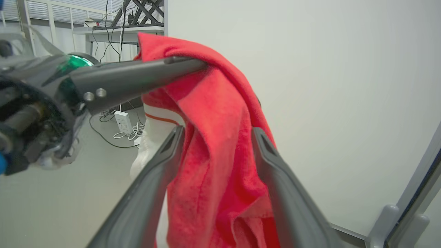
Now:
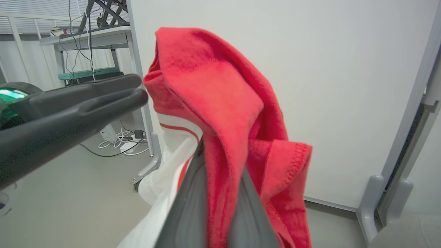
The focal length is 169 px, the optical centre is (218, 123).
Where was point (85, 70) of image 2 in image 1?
[112, 62]
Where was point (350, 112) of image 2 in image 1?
[373, 138]
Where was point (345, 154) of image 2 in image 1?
[361, 179]
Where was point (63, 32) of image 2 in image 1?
[96, 24]
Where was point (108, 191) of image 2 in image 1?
[118, 181]
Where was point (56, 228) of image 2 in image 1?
[65, 210]
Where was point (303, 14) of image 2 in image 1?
[336, 35]
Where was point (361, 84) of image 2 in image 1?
[388, 111]
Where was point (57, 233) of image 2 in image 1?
[65, 215]
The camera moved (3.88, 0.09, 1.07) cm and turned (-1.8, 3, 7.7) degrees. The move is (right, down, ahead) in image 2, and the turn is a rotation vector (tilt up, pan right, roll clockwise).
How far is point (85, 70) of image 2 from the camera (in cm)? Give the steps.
Same point in image 1: (112, 62)
Lens distortion: small
With the camera's turn undone = (112, 62) rotated by (1.8, -3, -7.7) degrees = (90, 70)
Shift in x = 90 - 85 = 5 px, too small to triangulate
Depth: about 150.8 cm
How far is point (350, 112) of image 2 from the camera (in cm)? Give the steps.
Same point in image 1: (373, 138)
Lens distortion: too large to triangulate
Depth: about 52.0 cm
